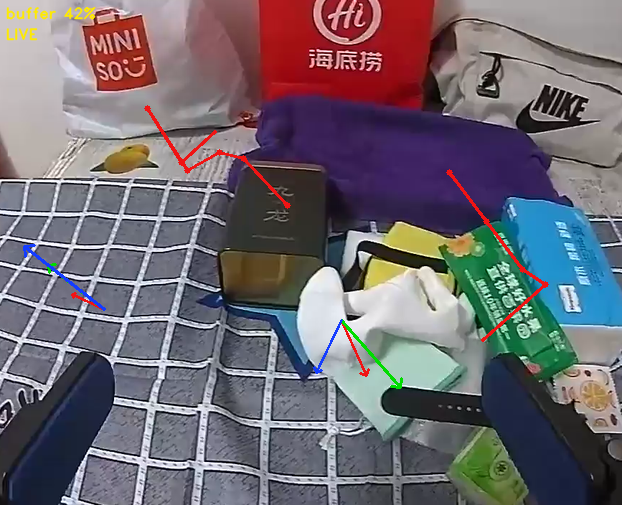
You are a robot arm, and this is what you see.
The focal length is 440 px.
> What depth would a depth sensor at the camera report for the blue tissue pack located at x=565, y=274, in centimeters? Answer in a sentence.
From where the picture was taken, the blue tissue pack located at x=565, y=274 is about 30.8 centimetres away.
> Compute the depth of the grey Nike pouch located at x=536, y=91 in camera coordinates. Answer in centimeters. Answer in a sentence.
The distance from the camera to the grey Nike pouch located at x=536, y=91 comes out to 52.5 centimetres.
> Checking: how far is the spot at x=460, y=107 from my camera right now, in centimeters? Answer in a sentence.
The distance from the camera to the spot at x=460, y=107 comes out to 57.4 centimetres.
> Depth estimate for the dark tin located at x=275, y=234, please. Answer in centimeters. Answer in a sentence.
Relative to the camera, the dark tin located at x=275, y=234 sits at a depth of 32.4 centimetres.
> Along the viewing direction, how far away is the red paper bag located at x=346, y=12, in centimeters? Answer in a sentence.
The z-distance from the camera to the red paper bag located at x=346, y=12 is 49.7 centimetres.
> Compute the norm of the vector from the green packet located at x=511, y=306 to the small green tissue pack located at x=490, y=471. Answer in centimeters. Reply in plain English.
Straight-line distance, the green packet located at x=511, y=306 to the small green tissue pack located at x=490, y=471: 11.9 centimetres.
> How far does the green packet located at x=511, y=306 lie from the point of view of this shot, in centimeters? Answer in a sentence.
From where the picture was taken, the green packet located at x=511, y=306 is about 29.2 centimetres away.
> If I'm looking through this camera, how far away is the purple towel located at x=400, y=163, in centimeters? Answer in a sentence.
The purple towel located at x=400, y=163 has a depth from the camera of 51.5 centimetres.
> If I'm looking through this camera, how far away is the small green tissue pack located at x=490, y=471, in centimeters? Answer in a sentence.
Relative to the camera, the small green tissue pack located at x=490, y=471 sits at a depth of 22.8 centimetres.
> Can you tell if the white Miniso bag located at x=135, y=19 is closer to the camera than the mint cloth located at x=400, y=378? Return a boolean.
False
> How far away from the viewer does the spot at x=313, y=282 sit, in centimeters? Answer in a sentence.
The distance between the lens and the spot at x=313, y=282 is 29.6 centimetres.
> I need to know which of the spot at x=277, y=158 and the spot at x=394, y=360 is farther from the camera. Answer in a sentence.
Comparing how far the spot at x=277, y=158 and the spot at x=394, y=360 are from the camera, the farther is the spot at x=277, y=158.
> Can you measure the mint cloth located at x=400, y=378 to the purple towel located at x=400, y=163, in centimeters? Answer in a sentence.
The purple towel located at x=400, y=163 lies at a distance from the mint cloth located at x=400, y=378 of about 30.8 centimetres.
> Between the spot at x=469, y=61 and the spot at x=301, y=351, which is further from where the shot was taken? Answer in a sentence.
Of the pair the spot at x=301, y=351 and the spot at x=469, y=61, the one farther out is the spot at x=469, y=61.
